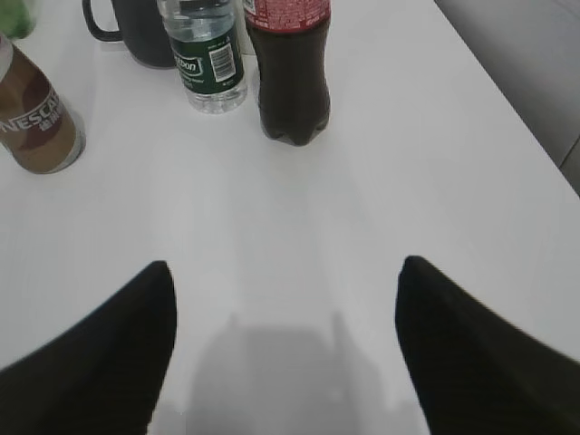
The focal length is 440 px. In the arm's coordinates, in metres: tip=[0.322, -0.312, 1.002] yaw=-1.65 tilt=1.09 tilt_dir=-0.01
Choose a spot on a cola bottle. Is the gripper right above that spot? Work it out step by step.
Cola bottle: pixel (288, 68)
Going straight down, the gripper lands at: (321, 419)
Offset right in the picture: about -0.005 m
Offset up in the picture: about 0.201 m
Picture right, in the arm's axes = (cos(yaw), sin(yaw)) = (cos(-1.65), sin(-1.65)) = (-0.079, -0.997)
Picture up, in the arm's axes = (-sin(yaw), cos(yaw)) = (0.997, -0.079)
Move = offset right * picture right + offset up * picture up = -0.005 * (-0.079, -0.997) + 0.201 * (0.997, -0.079) = (0.201, -0.011) m
Goal = tip + move = (0.322, -0.312) + (0.201, -0.011) = (0.523, -0.323) m
Length of the move = sqrt(0.201^2 + (-0.011)^2) = 0.201 m
Lined up (within 0.02 m)? 0.201 >= 0.02, so no
